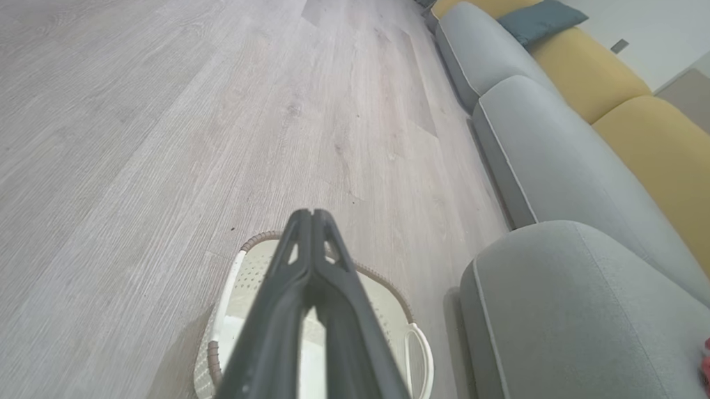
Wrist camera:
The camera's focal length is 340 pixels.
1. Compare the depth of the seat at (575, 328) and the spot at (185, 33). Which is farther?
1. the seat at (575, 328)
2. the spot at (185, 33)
2
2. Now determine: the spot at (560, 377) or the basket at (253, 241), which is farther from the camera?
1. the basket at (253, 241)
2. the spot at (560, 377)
2
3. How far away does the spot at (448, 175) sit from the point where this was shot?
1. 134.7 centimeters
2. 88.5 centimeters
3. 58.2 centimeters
1
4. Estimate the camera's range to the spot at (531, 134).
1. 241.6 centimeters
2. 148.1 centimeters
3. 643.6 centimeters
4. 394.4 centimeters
2
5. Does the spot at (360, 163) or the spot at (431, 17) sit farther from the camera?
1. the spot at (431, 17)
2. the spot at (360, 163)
1
